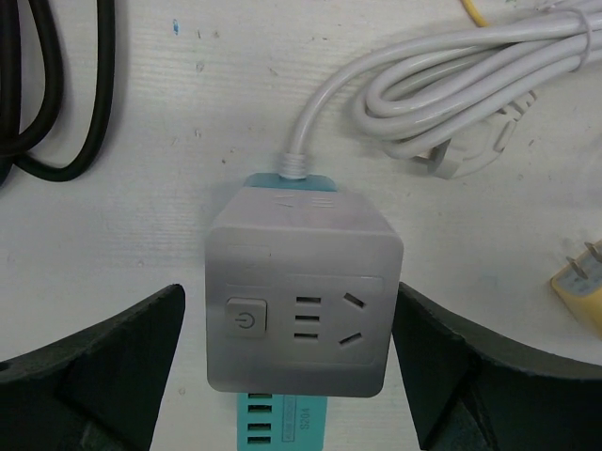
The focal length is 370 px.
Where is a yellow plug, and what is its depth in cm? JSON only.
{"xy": [578, 284], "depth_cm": 20.6}
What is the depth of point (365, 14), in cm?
17.0
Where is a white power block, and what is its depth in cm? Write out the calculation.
Position in the image: (304, 263)
Endpoints: (206, 288), (395, 296)
Apparent size = sqrt((395 - 206)**2 + (296 - 288)**2) = 189 px
Real size ~ 5.6 cm
Distance = focal length * real size / apparent size = 370 * 5.6 / 189 = 11.0 cm
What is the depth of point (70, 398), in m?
0.074
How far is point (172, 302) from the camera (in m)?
0.135
